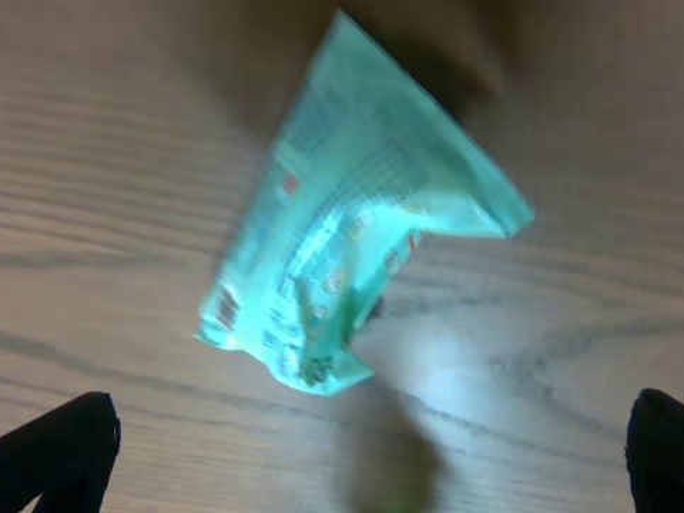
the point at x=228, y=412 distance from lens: 22.6 cm
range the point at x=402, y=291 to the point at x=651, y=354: 10.9 cm
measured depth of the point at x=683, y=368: 19.7 cm
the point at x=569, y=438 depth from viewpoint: 21.5 cm
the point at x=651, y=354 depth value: 19.6 cm
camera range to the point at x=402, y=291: 19.4 cm
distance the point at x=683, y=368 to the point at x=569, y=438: 5.7 cm
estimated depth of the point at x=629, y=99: 16.0 cm
